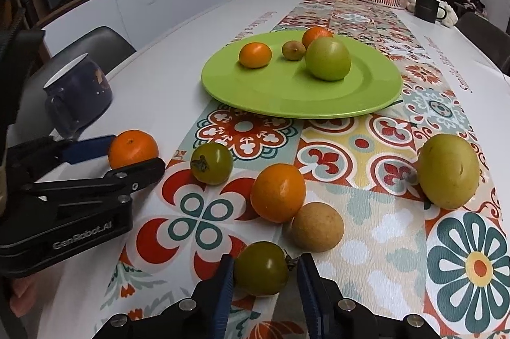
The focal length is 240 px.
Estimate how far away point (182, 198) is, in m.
0.160
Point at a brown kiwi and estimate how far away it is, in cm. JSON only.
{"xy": [318, 226], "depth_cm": 11.5}
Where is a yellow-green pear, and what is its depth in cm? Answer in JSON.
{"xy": [448, 170], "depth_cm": 11.0}
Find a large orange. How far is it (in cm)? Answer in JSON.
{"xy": [132, 147], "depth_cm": 15.1}
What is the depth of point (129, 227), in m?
0.109
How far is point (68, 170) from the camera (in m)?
0.197
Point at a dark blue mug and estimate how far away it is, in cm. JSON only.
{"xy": [79, 95], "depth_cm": 20.3}
